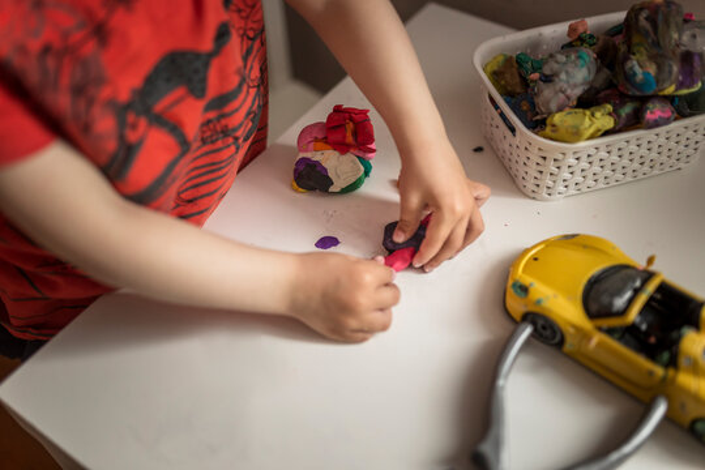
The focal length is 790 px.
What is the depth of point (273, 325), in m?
0.537
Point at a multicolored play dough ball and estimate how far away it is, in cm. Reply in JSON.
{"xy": [334, 152], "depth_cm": 60.3}
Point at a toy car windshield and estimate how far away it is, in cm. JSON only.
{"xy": [612, 290], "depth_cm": 49.5}
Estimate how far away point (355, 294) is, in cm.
51.3
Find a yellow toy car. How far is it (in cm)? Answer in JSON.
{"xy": [615, 321], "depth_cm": 48.4}
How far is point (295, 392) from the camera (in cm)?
50.7
